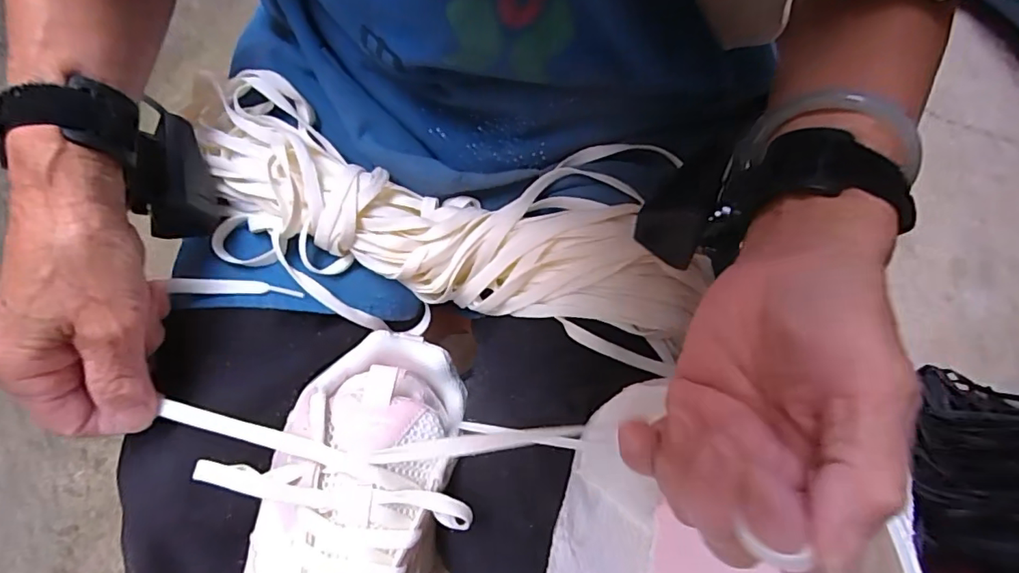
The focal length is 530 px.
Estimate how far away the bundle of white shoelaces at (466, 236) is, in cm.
33.3
